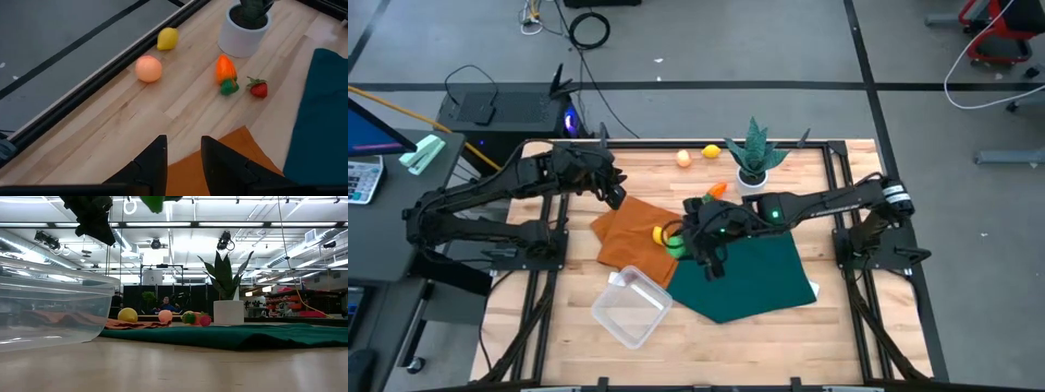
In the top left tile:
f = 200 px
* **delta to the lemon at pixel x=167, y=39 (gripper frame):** left 11 millimeters / up 58 millimeters / forward 364 millimeters
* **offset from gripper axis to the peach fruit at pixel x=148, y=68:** left 47 millimeters / up 4 millimeters
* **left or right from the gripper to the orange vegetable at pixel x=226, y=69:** right
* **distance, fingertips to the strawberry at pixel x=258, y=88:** 334 millimeters
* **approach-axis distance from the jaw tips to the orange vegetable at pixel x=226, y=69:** 303 millimeters
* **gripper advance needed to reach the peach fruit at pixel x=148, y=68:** 292 millimeters
